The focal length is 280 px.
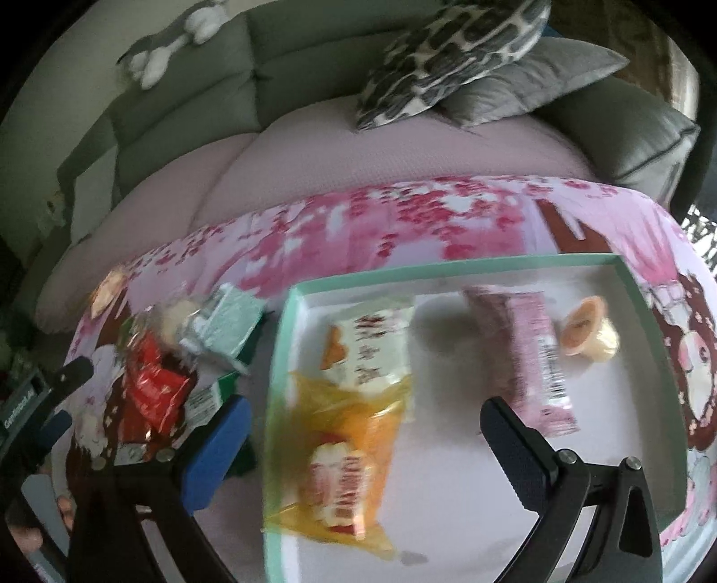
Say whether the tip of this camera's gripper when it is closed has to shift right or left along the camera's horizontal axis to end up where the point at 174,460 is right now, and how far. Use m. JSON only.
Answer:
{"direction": "left", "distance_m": 0.058}

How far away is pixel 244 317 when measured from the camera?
8.27 inches

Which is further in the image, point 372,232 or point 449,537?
point 372,232

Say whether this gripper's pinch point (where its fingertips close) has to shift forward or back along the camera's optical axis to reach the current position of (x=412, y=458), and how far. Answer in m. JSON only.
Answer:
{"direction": "forward", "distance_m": 0.023}

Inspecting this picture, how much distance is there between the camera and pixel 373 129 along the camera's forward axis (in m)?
0.375

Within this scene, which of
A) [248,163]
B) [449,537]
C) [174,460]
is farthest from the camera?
[248,163]

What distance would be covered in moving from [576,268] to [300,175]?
37.0 cm

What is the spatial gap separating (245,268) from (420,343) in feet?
0.649

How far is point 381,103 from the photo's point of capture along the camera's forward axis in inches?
13.80

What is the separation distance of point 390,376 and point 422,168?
0.915ft

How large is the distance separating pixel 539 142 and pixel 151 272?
0.640 m

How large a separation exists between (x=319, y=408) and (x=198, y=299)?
0.645 ft

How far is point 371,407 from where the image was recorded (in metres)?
0.127

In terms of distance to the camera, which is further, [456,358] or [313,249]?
[313,249]

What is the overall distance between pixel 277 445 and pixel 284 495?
3.4cm

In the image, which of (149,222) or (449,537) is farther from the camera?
(149,222)

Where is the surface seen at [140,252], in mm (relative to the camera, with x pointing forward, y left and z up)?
(421, 462, 133)

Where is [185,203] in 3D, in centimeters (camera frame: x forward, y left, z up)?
(47.9, 39.3, 24.8)

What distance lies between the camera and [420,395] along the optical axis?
0.564 ft

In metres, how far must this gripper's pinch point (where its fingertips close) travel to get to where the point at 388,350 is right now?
0.050

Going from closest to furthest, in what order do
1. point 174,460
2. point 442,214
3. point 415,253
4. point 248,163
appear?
point 174,460, point 415,253, point 442,214, point 248,163

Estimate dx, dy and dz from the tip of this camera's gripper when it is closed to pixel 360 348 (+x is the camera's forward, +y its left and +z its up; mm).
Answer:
(48, 3, 16)

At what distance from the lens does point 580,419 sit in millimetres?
135

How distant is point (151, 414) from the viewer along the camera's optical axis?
0.182m

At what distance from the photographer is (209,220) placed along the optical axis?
38.4cm

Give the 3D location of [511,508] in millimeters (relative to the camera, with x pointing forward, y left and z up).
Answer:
(120, -91, -118)

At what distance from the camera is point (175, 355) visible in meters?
0.236
